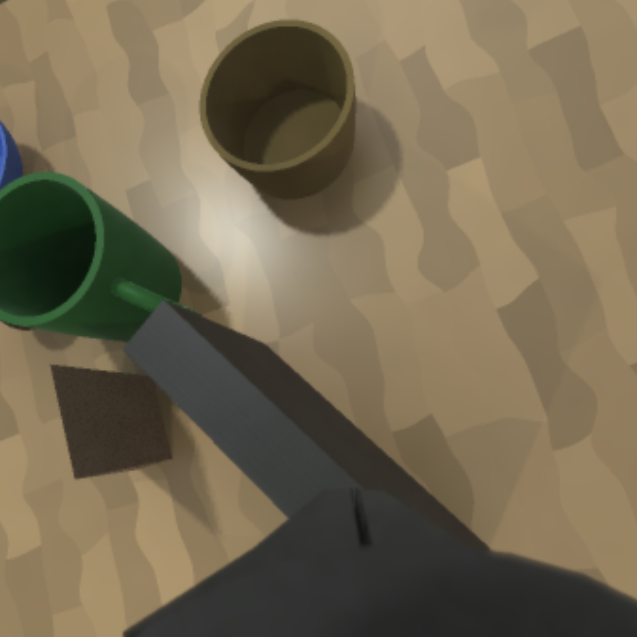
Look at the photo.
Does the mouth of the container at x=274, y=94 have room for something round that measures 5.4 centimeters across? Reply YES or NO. YES
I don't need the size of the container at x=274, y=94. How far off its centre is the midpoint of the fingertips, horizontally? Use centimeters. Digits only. 21.0
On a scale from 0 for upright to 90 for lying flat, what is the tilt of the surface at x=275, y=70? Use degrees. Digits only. 8
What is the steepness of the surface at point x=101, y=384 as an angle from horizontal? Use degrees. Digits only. 90
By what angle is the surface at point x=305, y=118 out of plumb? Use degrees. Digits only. 90
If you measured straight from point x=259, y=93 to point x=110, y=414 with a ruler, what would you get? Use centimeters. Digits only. 23.1
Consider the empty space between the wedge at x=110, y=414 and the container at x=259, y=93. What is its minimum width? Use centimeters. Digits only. 14.2
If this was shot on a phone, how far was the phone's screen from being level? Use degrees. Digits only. 16
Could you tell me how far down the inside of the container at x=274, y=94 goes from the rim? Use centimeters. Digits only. 4.8
